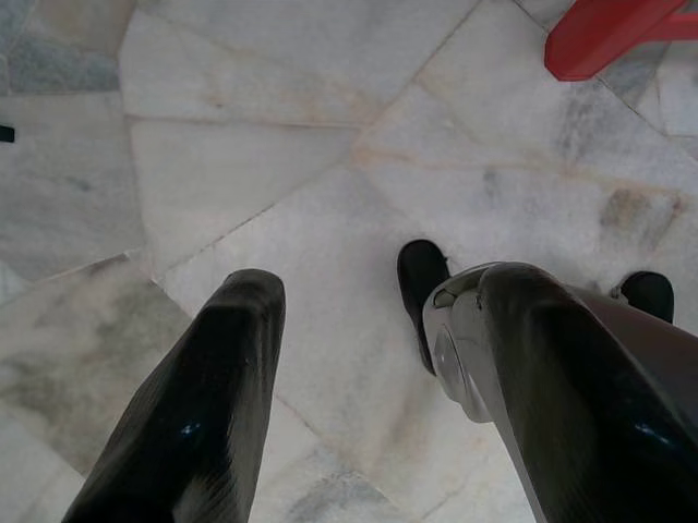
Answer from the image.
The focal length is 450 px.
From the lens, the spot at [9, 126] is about 665 millimeters away.
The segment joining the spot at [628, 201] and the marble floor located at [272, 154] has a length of 510 millimeters.
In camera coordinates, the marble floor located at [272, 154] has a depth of 641 millimeters.
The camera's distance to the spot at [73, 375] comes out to 672 millimeters.
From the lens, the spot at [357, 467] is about 651 millimeters away.
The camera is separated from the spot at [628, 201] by 617 millimeters.
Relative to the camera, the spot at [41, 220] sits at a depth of 666 millimeters.
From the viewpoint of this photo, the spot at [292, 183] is 641 millimeters away.
